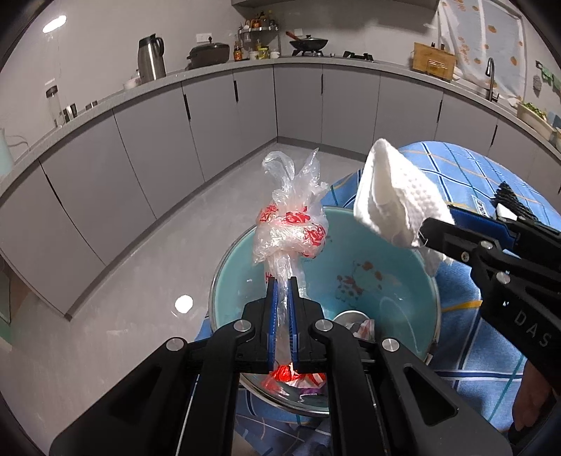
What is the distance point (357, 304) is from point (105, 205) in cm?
105.1

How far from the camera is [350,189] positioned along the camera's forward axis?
406 millimetres

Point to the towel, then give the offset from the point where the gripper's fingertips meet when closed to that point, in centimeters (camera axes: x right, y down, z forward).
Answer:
[396,196], offset (5.7, -5.1, -3.6)

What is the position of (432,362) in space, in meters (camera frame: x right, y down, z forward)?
(0.140, 0.122, 0.135)

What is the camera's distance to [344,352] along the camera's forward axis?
64 mm

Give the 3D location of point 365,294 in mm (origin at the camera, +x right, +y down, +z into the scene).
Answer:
(126, 96, 298)

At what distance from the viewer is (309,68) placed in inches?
47.96

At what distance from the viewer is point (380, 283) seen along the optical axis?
263mm

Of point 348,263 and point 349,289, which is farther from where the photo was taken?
point 349,289

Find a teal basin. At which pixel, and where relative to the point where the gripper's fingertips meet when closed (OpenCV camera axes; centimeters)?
(403, 281), offset (14.2, 2.4, 8.6)

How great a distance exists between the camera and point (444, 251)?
94 millimetres

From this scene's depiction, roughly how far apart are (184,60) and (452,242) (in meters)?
1.959

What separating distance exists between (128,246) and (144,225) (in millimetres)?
153

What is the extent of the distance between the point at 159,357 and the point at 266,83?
174.7 cm

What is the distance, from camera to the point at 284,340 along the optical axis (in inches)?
4.58

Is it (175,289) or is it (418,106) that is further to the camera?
(418,106)

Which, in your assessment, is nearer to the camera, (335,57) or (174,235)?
(174,235)

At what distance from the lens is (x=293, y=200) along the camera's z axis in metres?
0.150

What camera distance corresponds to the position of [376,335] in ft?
0.848
